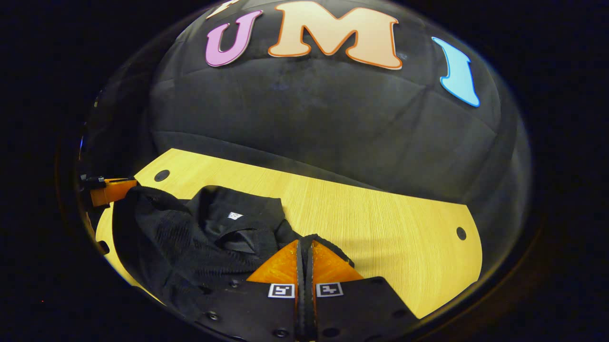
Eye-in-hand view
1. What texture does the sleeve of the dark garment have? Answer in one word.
Ribbed
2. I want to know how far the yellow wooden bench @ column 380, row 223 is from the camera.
24.6cm
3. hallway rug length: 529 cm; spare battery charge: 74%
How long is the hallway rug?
The hallway rug is 529 cm long.
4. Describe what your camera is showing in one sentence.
My gripper's orange fingers are over a light wooden table with a dark garment on it, in front of a black backdrop with colourful letters.
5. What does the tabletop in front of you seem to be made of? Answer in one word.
Wood
